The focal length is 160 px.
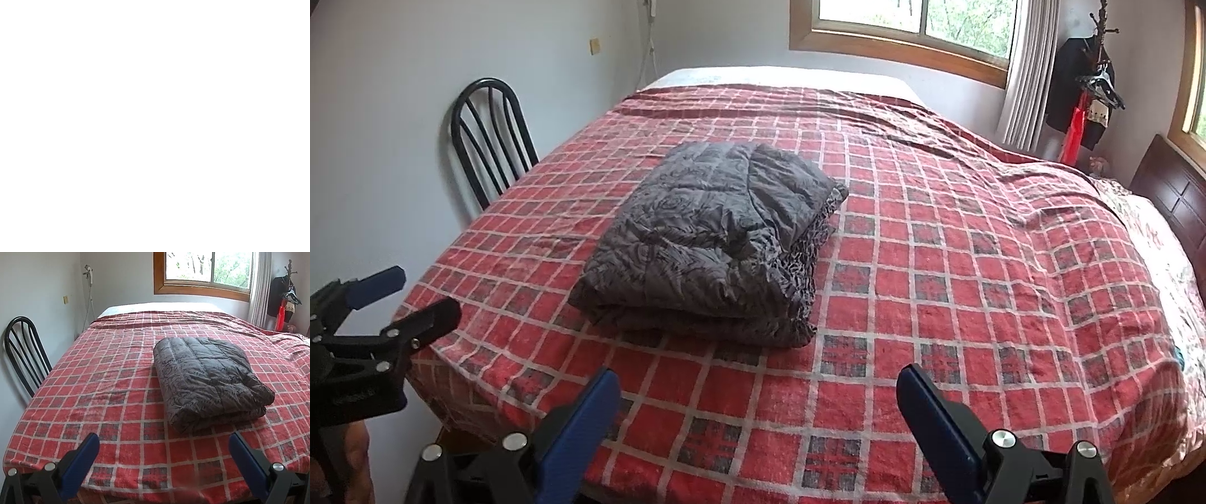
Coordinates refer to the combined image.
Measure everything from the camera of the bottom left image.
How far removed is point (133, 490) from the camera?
0.669 feet

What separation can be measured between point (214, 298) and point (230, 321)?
4.456 feet

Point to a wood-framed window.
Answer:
(205, 261)

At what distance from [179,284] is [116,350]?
1.82m

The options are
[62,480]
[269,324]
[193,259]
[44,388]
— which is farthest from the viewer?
[269,324]

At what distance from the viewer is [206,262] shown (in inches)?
66.30

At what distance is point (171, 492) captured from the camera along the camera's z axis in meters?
0.20

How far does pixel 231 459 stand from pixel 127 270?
214.2 cm

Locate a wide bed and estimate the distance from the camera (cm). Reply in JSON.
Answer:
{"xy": [118, 387], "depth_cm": 42.6}

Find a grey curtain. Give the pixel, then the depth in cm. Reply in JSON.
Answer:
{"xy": [259, 282], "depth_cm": 155.6}

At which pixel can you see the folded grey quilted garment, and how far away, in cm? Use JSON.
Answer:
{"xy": [210, 382], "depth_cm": 27.3}

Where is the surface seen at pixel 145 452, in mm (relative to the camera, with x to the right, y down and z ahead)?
(-18, 138, 267)

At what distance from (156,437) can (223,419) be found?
136 millimetres

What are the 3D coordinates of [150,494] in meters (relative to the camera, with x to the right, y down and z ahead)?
(-0.010, 0.182, 0.198)

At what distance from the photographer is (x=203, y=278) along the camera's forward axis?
72.62 inches

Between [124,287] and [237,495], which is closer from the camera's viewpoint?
[237,495]

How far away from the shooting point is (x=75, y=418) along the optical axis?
1.131 ft

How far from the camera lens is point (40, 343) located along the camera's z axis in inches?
38.00

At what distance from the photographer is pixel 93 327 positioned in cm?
87.4

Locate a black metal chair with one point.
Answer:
(26,356)

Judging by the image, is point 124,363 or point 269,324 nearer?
point 124,363

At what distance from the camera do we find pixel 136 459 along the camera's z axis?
25.7 cm
